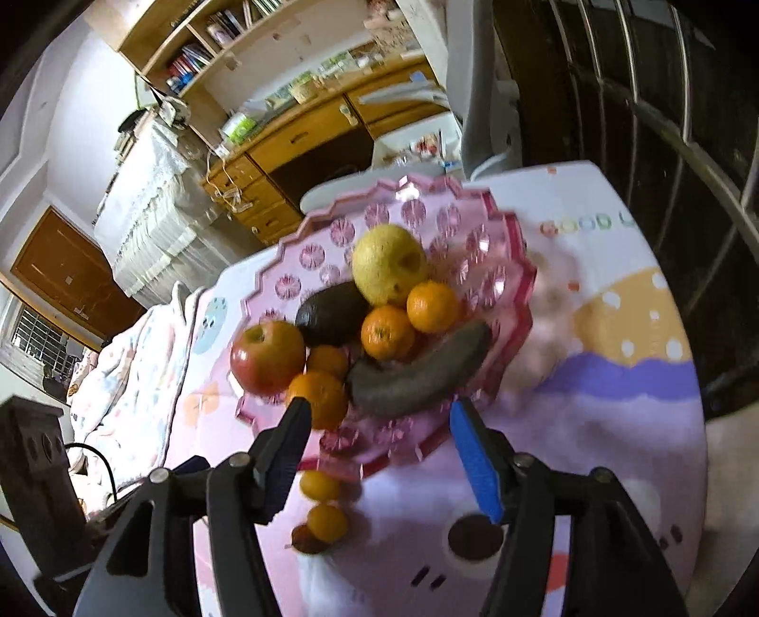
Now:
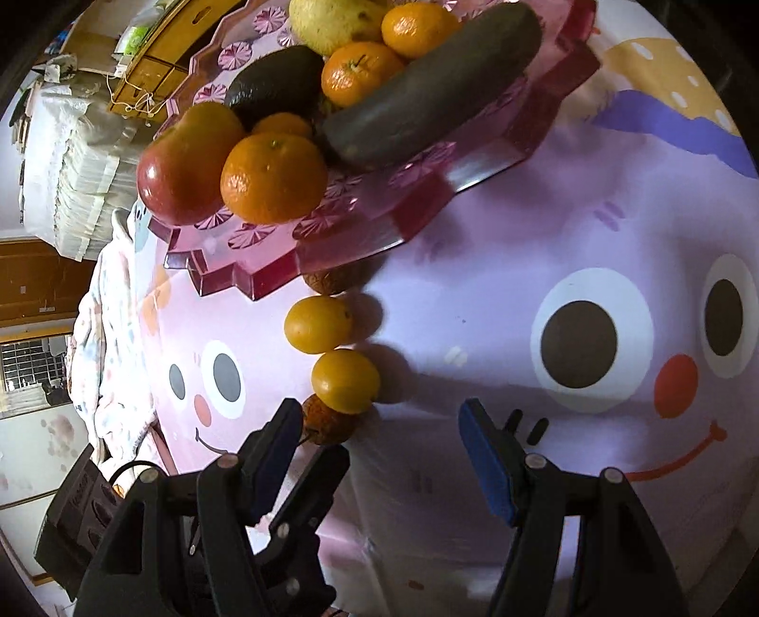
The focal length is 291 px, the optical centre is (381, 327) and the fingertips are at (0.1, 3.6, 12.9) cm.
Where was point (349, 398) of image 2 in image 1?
[326, 533]
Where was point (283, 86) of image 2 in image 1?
[337, 318]
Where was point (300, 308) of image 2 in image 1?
[313, 474]
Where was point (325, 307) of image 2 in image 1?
[327, 478]
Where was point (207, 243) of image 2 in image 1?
[266, 416]
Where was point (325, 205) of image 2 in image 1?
[343, 427]
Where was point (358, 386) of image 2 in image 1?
[334, 528]
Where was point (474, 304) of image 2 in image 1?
[416, 501]
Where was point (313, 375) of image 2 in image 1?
[309, 513]
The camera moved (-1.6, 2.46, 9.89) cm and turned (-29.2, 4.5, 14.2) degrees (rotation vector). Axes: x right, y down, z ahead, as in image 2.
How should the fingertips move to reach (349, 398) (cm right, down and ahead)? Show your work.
Same point in image 1: (326, 533)
Lens distortion: too large to triangulate
Estimated depth ≈ 13.5 cm
Right of the camera = (x − centre x) × depth / focal length = (349 − 381) × 13.5 / 291 = -1.5 cm
Down from the camera = (y − centre y) × depth / focal length = (398 − 327) × 13.5 / 291 = 3.3 cm
Offset = (right, down, depth) − fingertips = (-1.5, 3.3, 13.5) − (0.1, 3.6, 12.9) = (-1.6, -0.3, 0.6) cm
Between the fingers? maybe
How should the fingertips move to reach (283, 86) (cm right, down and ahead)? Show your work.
Same point in image 1: (337, 318)
Lens distortion: too large to triangulate
Estimated depth ≈ 11.6 cm
Right of the camera ≈ -5.6 cm
Down from the camera ≈ -13.7 cm
Offset = (right, down, depth) − fingertips = (-5.6, -13.7, 11.6) − (0.1, 3.6, 12.9) = (-5.7, -17.3, -1.3) cm
Between the fingers? no
